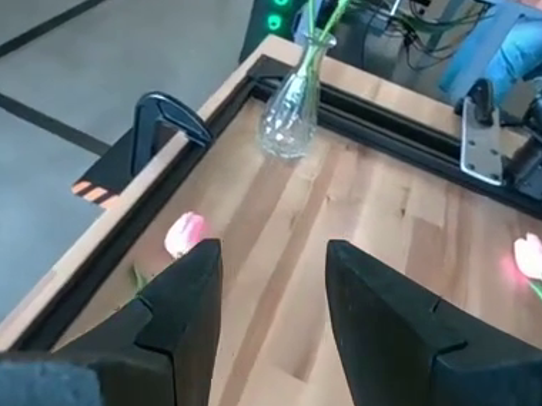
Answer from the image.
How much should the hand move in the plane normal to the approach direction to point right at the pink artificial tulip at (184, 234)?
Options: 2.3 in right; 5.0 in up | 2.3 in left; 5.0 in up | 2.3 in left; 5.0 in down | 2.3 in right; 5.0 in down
2.3 in left; 5.0 in down
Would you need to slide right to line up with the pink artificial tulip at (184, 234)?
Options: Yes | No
No
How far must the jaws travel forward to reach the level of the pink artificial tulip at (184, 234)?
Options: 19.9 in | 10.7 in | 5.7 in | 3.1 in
10.7 in
